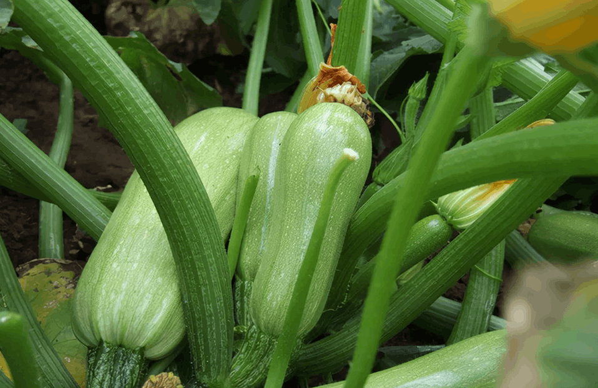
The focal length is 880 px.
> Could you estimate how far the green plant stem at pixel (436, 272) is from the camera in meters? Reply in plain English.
That's 0.653m.
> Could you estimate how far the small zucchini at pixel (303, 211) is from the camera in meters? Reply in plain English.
That's 0.638m.
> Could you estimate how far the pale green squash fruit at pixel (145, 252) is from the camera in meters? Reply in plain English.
That's 0.653m.
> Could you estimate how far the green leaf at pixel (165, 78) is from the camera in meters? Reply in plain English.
That's 0.926m.
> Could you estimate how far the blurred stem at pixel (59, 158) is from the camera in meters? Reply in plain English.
That's 0.865m.
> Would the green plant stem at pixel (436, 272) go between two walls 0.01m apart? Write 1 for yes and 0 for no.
0
